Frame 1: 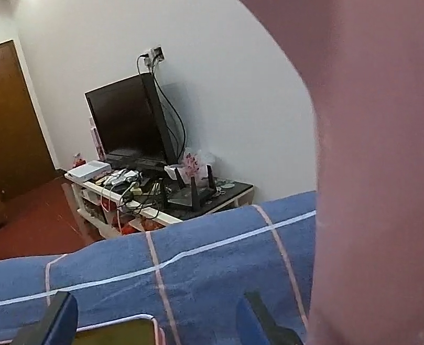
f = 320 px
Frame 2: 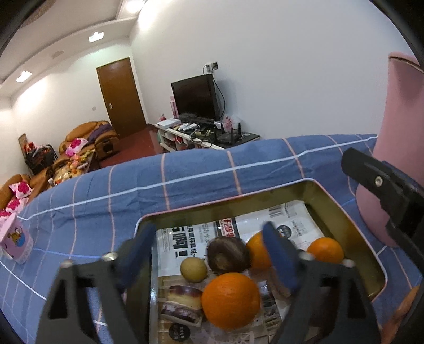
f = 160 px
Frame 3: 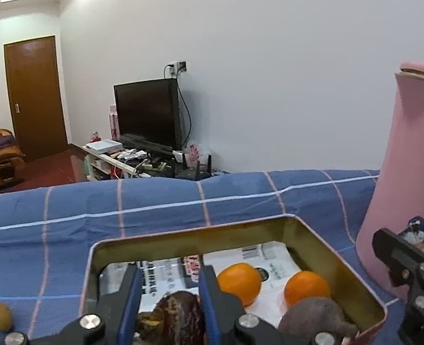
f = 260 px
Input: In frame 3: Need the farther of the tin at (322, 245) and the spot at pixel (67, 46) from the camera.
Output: The spot at pixel (67, 46)
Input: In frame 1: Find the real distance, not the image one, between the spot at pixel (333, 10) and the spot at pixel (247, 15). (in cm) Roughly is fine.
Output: 112 cm
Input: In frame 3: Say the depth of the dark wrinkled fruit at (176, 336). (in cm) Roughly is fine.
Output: 8 cm
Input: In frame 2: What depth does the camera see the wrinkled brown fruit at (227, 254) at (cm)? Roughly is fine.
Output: 13 cm
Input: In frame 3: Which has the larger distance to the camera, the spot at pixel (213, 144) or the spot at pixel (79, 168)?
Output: The spot at pixel (79, 168)
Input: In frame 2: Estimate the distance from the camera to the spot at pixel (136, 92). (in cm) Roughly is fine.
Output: 346 cm
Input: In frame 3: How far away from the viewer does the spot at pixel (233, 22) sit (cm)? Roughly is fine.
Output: 118 cm
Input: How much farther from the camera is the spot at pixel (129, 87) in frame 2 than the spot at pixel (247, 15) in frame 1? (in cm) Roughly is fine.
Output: 222 cm
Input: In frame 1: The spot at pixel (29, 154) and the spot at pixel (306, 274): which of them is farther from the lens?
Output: The spot at pixel (29, 154)
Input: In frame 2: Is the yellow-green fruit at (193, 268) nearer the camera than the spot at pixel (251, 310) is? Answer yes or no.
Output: No
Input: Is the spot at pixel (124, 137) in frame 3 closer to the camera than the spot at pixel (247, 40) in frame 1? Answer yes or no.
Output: No
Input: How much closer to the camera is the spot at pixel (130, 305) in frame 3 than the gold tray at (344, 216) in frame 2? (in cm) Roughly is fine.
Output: 3 cm
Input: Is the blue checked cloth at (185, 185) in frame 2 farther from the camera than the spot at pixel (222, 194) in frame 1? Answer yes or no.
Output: No
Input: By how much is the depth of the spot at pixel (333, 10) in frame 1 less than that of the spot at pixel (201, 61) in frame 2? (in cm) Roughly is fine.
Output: 127 cm
